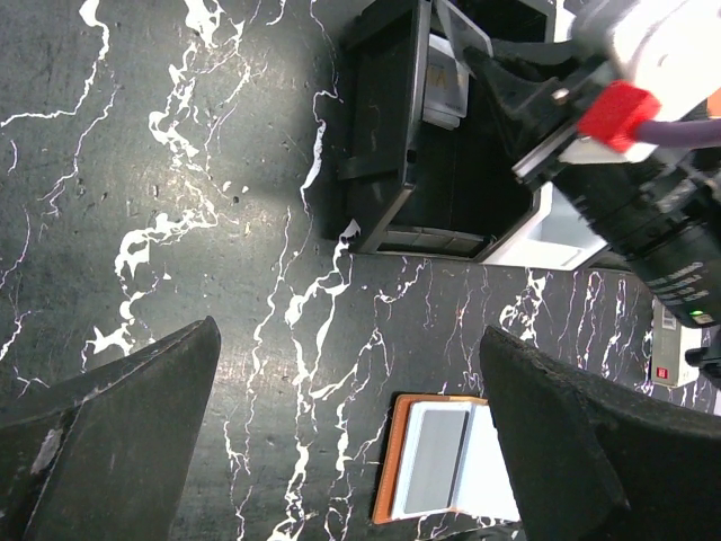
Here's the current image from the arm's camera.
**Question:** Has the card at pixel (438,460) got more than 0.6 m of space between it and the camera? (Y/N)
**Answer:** N

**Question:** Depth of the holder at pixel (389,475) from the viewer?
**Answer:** 34.7 cm

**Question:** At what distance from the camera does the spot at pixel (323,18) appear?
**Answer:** 29.5 cm

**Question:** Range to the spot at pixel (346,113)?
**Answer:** 30.9 cm

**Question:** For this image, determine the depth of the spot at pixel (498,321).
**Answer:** 40.8 cm

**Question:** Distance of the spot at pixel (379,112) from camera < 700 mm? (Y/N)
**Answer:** Y

